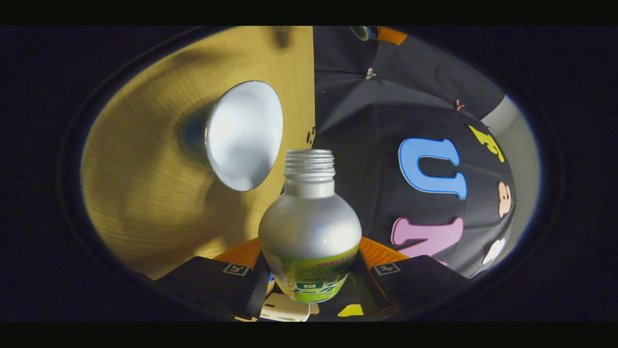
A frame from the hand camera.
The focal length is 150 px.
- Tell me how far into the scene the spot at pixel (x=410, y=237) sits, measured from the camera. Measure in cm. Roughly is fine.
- 33 centimetres.
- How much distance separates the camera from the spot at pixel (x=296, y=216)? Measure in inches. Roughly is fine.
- 3 inches.
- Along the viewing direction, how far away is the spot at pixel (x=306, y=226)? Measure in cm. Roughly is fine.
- 8 centimetres.
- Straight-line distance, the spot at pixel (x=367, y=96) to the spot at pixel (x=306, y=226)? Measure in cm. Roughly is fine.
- 62 centimetres.
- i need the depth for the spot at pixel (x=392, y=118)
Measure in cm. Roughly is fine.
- 44 centimetres.
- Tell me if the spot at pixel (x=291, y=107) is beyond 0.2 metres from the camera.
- Yes.
